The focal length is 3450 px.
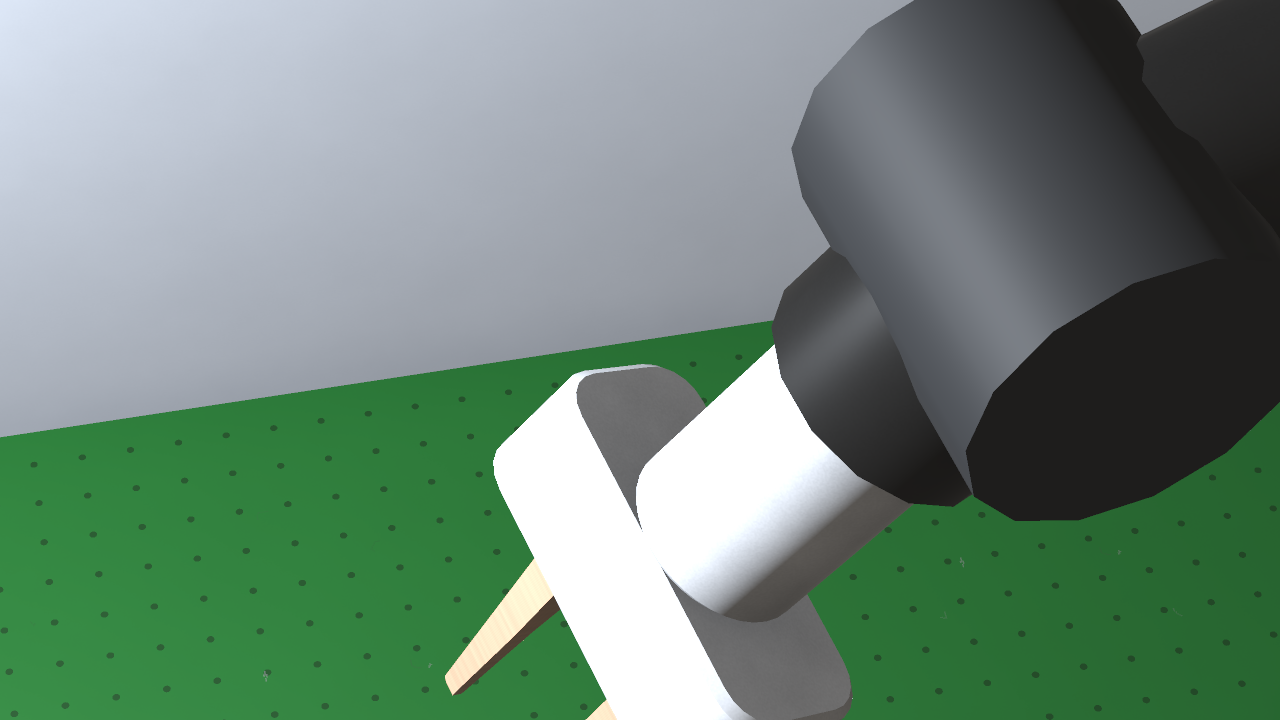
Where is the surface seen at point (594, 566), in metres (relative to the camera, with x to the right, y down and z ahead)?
(-0.013, 0.059, 0.987)

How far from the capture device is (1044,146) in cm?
85.8

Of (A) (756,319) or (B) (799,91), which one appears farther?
(A) (756,319)

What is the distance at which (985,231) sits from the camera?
0.854 m

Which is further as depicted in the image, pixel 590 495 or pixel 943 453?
pixel 590 495

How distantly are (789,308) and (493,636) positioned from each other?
18.3 cm

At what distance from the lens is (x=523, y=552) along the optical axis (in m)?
1.485

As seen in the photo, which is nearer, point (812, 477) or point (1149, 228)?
point (1149, 228)

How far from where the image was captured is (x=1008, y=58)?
87.6 centimetres

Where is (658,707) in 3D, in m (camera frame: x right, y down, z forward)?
(0.005, 0.098, 0.974)

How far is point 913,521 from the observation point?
1500 mm

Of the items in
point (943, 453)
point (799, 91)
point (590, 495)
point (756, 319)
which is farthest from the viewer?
point (756, 319)

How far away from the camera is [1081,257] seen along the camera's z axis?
0.840 m

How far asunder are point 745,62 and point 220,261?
0.237 m

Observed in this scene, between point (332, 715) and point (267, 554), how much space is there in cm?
8.7

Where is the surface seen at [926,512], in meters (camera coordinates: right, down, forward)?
(0.125, 0.066, 1.503)

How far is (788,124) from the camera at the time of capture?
1463 millimetres

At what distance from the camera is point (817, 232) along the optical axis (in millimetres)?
1525

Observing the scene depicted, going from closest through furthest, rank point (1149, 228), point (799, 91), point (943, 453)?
point (1149, 228), point (943, 453), point (799, 91)

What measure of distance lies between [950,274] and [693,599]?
0.157 m

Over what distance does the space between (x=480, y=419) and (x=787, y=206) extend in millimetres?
166

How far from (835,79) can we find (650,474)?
0.459 ft

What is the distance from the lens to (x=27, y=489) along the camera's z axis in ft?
4.917
